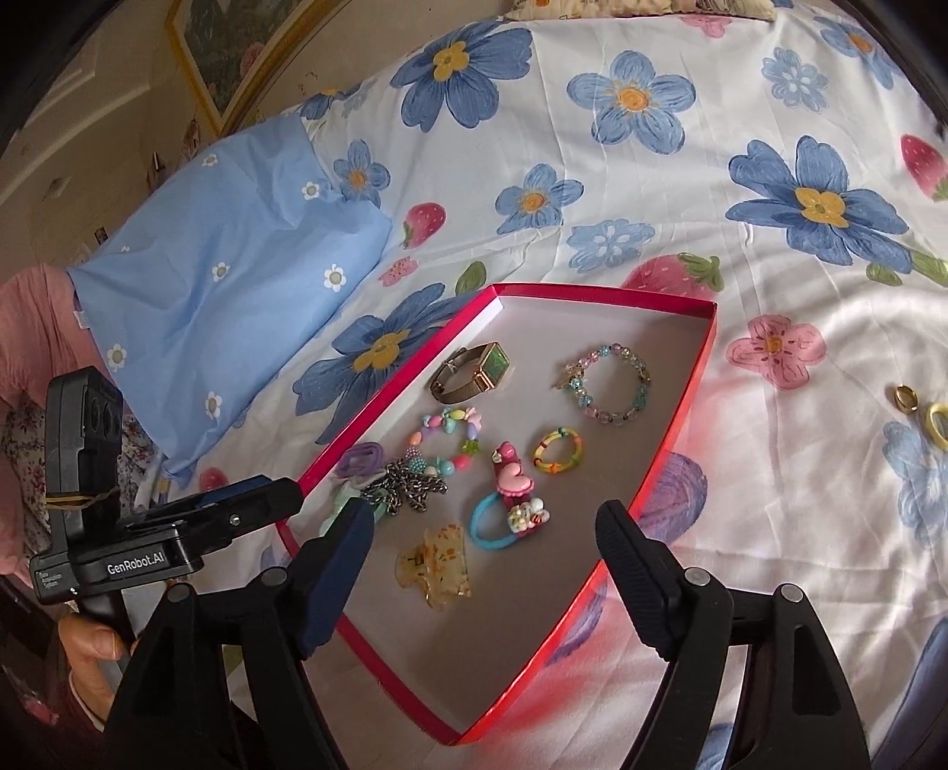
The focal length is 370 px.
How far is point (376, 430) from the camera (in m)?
0.287
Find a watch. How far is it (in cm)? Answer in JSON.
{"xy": [492, 359], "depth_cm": 27.2}
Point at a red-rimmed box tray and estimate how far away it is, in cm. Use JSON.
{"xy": [455, 664], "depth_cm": 14.2}
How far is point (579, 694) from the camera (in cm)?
11.3
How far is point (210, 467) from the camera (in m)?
0.411
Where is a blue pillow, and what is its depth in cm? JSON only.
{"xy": [235, 263], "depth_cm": 62.2}
